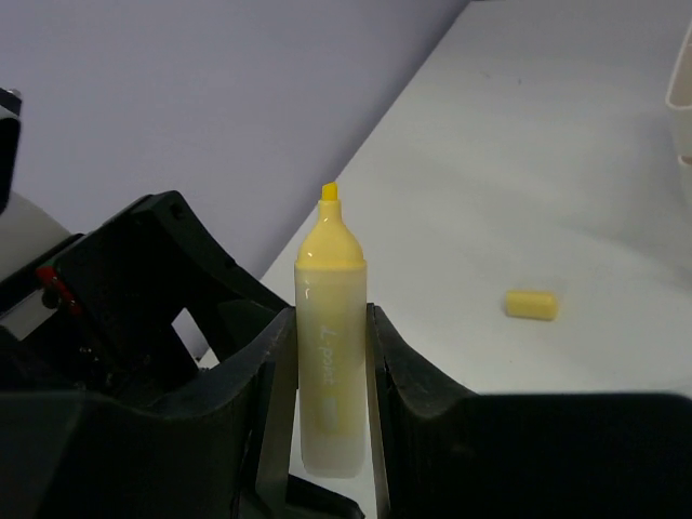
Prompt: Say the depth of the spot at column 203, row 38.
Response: About 0.49 metres

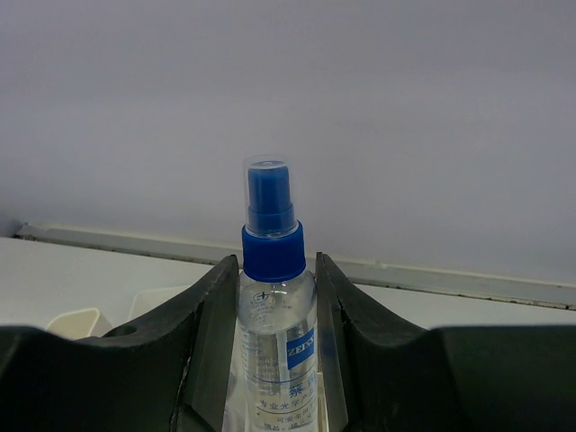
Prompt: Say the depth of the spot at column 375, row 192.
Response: About 0.36 metres

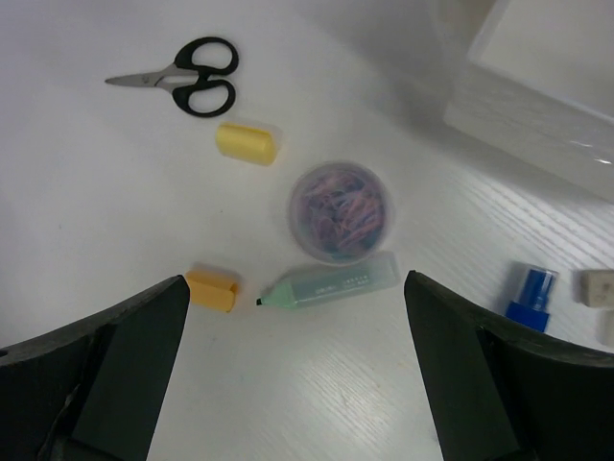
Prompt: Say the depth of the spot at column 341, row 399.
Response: About 0.27 metres

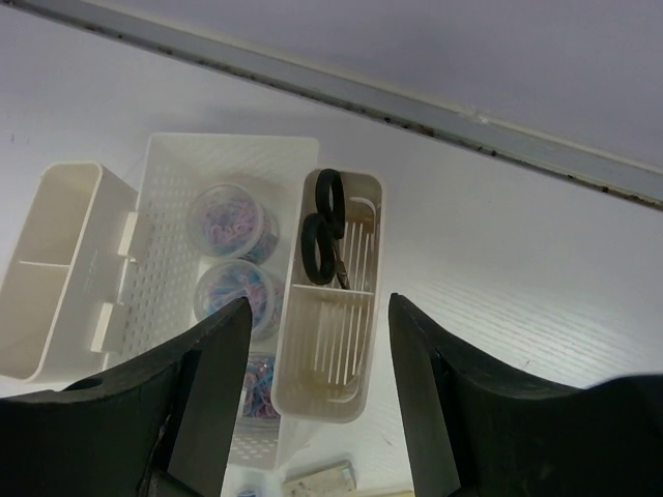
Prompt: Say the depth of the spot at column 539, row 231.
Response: About 0.32 metres

